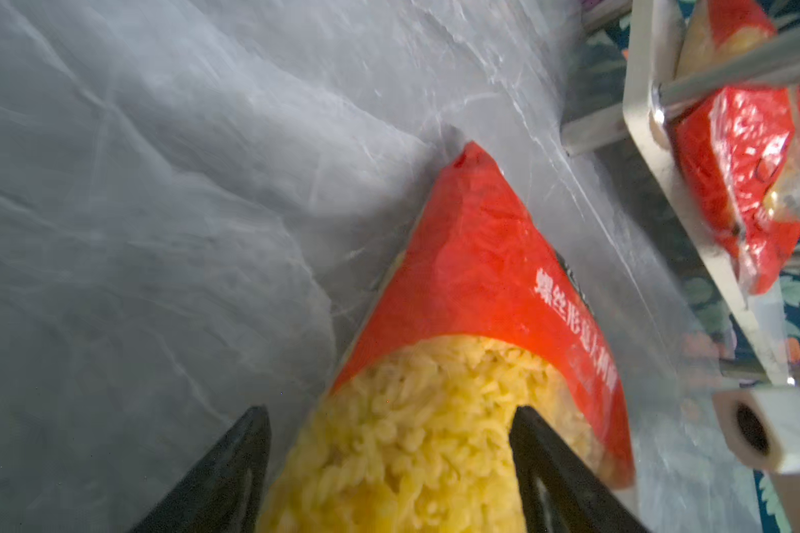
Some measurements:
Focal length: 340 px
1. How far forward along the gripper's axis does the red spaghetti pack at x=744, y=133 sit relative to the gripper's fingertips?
140 mm.
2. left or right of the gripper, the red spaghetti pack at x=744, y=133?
Right.
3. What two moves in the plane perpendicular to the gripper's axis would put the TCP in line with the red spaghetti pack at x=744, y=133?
209 mm right / 47 mm up.
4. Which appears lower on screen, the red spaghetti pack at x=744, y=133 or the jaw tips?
The jaw tips.
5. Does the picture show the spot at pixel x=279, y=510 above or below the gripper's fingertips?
Below.
